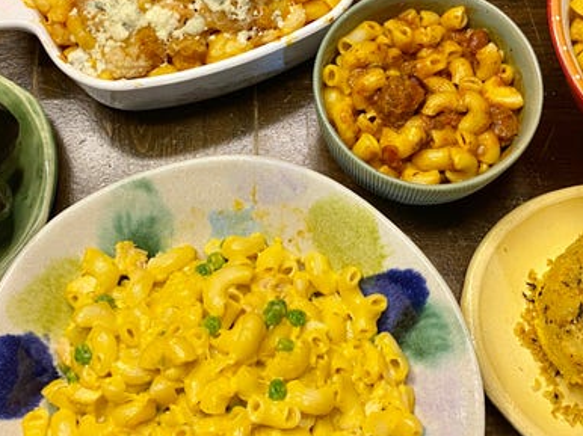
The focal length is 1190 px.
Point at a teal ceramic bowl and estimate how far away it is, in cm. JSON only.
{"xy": [476, 18], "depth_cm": 67.8}
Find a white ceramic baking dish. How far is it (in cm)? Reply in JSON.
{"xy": [207, 77], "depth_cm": 66.3}
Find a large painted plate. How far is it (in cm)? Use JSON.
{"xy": [201, 221], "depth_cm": 66.0}
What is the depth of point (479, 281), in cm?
65.1
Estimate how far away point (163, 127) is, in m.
0.716
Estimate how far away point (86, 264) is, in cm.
63.4
